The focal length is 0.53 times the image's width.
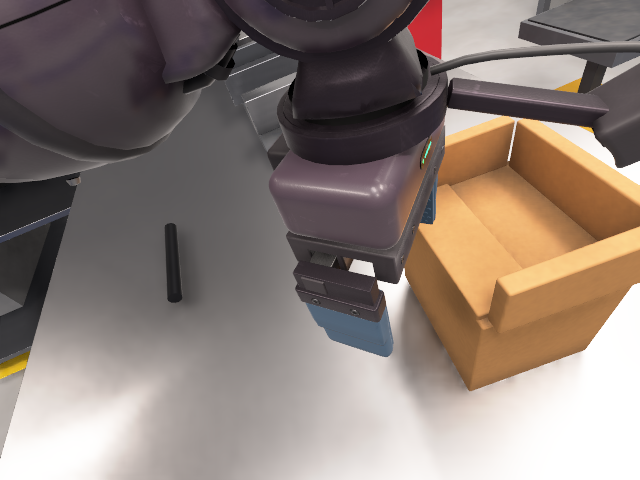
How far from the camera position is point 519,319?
0.745 feet

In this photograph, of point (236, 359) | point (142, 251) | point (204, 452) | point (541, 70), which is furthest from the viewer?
point (541, 70)

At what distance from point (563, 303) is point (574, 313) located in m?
0.051

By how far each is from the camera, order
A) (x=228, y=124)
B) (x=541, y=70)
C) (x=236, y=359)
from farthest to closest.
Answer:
1. (x=541, y=70)
2. (x=228, y=124)
3. (x=236, y=359)

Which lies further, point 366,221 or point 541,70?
point 541,70

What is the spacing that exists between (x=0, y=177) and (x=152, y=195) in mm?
628

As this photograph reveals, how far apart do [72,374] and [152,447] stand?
0.180 meters

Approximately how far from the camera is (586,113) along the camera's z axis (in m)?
0.123

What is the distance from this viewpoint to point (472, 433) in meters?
0.312

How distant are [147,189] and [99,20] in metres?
0.708

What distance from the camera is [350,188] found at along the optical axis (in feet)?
0.402

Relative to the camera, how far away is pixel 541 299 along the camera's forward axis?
8.44 inches

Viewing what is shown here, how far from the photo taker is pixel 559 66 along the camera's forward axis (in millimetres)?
2197

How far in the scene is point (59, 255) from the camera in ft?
2.133

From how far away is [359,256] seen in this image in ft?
0.484

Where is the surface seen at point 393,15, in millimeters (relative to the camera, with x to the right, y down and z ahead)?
(20, -61, 93)

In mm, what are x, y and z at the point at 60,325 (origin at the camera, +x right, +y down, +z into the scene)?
(-395, 130, 527)

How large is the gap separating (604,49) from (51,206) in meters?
1.526

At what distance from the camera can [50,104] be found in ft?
0.330

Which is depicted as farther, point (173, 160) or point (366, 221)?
point (173, 160)

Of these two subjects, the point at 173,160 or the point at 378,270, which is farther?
the point at 173,160

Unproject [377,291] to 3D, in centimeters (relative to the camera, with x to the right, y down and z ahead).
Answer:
(2.5, 2.2, 15.0)

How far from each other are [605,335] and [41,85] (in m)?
0.452
